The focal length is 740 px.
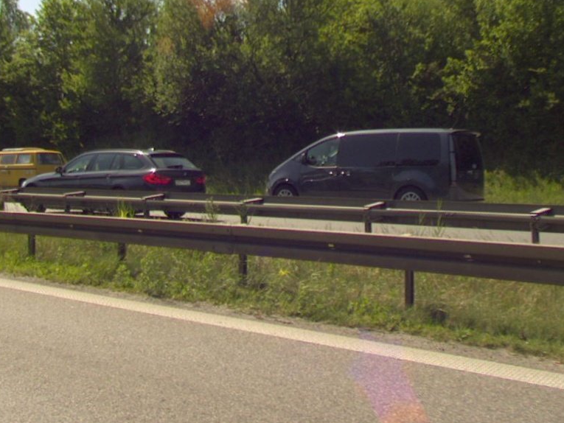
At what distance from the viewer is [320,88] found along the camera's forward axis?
34191 mm

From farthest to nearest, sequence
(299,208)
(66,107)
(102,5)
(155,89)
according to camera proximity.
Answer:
(66,107)
(102,5)
(155,89)
(299,208)

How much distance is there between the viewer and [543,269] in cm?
593

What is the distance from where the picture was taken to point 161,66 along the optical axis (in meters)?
39.4

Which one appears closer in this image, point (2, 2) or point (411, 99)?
point (411, 99)

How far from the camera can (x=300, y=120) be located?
35.2 metres

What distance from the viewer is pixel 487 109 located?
99.5 feet

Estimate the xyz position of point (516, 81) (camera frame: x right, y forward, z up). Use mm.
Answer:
(9052, 29424, 4966)

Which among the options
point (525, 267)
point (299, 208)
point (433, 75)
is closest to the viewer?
point (525, 267)

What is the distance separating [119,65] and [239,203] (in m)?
36.8

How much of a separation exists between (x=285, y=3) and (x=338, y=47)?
3647mm

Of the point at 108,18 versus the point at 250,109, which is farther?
the point at 108,18

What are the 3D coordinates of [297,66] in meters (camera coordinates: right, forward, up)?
(0.69, 33.70, 6.49)

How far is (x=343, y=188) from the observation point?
17096 mm

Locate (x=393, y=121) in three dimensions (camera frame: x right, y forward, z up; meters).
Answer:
(4.85, 32.93, 3.91)

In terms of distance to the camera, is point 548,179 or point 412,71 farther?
point 412,71

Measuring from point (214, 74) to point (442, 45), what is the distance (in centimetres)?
1033

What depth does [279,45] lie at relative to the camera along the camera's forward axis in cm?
3389

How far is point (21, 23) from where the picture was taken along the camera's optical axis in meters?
59.3

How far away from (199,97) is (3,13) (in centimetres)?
3092

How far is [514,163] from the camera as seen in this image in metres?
14.6

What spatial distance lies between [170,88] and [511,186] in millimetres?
27177

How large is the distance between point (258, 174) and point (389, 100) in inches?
831
